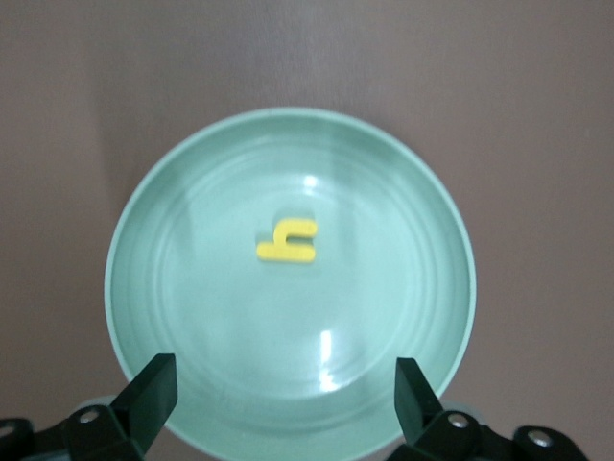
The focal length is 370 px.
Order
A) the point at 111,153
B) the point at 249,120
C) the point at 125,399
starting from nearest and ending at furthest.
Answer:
the point at 125,399, the point at 249,120, the point at 111,153

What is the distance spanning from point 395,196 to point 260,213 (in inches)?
3.07

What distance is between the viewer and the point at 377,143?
19.5cm

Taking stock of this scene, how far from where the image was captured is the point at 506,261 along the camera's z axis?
0.753ft

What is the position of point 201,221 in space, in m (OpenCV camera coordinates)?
(-0.062, -0.008, 0.212)

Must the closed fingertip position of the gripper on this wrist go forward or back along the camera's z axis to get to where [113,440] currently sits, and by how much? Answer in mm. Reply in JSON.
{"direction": "back", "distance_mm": 76}

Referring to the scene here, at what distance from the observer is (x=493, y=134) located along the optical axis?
8.66 inches

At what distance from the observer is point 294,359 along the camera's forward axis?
22.5cm

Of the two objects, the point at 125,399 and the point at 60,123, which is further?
the point at 60,123

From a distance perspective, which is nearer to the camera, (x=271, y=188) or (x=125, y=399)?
(x=125, y=399)

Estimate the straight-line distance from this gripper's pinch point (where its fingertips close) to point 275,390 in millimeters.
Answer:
71

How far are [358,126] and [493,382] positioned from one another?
7.26 inches

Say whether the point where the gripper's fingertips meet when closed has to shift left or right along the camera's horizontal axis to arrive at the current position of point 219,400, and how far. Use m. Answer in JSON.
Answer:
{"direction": "left", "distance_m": 0.044}

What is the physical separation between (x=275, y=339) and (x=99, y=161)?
0.14 m

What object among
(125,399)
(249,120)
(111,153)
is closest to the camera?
(125,399)

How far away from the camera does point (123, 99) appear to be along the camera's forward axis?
0.21 m

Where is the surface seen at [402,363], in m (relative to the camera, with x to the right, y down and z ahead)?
(0.036, 0.050, 0.143)

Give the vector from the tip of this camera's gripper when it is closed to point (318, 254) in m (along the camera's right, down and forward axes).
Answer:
(0.015, -0.050, 0.054)

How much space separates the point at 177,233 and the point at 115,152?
0.193 ft

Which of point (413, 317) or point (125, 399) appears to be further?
point (413, 317)

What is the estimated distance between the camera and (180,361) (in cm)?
21.7

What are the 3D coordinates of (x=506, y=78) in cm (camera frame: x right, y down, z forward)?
(11.5, -9.2, 21.7)

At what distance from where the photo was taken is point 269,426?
0.22m

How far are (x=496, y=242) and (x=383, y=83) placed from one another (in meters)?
0.12

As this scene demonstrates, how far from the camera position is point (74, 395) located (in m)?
0.23

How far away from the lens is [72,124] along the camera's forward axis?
20.8 cm

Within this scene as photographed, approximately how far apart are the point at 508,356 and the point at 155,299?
0.726ft
